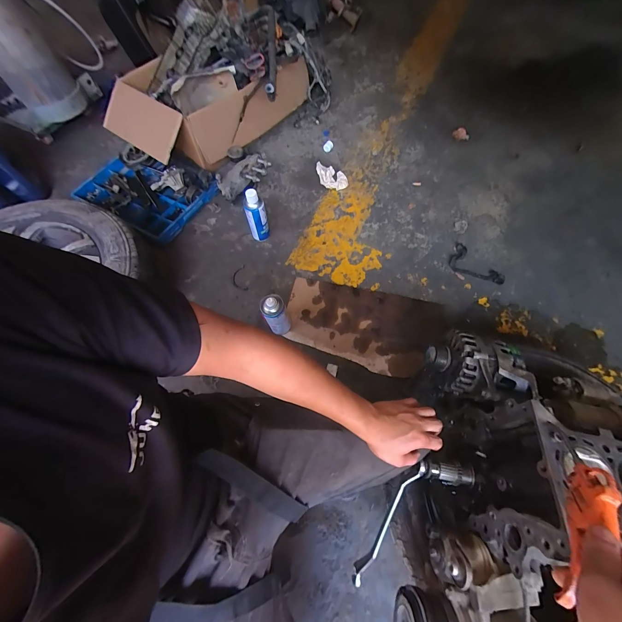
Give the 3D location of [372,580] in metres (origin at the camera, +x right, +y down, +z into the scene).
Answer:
(0.139, 0.609, 0.629)

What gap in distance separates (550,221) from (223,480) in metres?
1.316

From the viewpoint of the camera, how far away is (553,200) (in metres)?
1.044

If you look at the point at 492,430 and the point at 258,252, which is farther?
the point at 258,252

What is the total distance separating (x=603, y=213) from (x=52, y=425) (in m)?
1.565

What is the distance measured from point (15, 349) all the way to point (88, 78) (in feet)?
5.946

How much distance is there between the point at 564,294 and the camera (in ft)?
3.017

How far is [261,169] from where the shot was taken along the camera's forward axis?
3.562ft

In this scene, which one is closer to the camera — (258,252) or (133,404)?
(133,404)

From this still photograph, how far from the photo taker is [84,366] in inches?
7.83

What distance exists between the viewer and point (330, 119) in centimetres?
137.0

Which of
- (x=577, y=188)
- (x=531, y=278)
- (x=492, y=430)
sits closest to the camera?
(x=492, y=430)

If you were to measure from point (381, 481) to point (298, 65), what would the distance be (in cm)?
140.8

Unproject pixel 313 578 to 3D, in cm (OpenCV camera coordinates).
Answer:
(0.6, 60.3, 62.7)

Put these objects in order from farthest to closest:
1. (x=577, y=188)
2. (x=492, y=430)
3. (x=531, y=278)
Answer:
(x=577, y=188) > (x=531, y=278) > (x=492, y=430)

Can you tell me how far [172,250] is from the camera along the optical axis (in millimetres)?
1064

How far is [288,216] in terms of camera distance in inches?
42.42

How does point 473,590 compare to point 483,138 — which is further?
point 483,138

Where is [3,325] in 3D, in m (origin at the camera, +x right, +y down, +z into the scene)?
(-0.181, 0.009, 0.164)

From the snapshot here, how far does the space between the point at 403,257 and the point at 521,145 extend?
33.01 inches

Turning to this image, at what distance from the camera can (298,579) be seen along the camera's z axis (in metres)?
0.626

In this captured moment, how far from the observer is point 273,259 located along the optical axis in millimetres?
1002

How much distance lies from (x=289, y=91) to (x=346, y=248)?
2.342 ft
